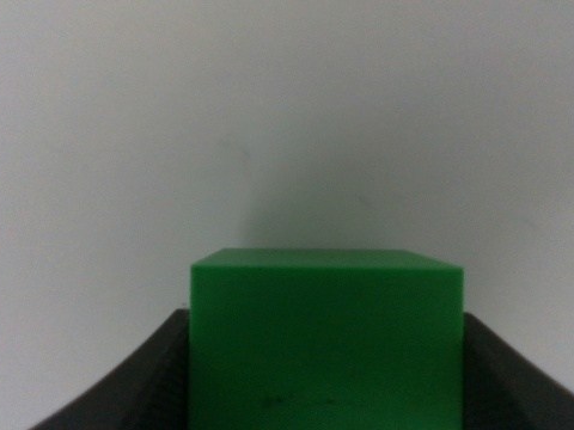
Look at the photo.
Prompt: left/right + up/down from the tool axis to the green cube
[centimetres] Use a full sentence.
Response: The horizontal and vertical correction to target the green cube is 0.1 centimetres right and 1.9 centimetres up.

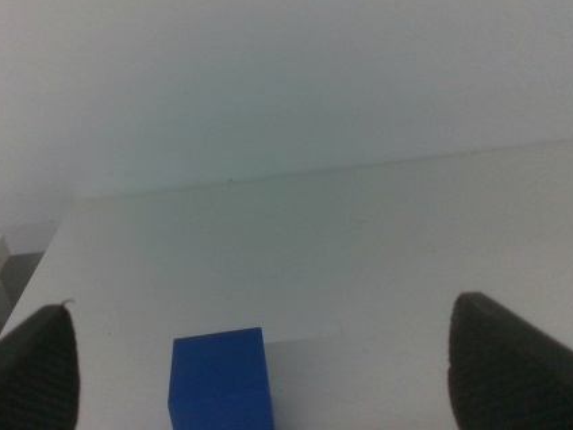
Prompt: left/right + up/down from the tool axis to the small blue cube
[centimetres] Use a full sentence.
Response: The horizontal and vertical correction to target the small blue cube is 1.7 centimetres left and 13.6 centimetres down.

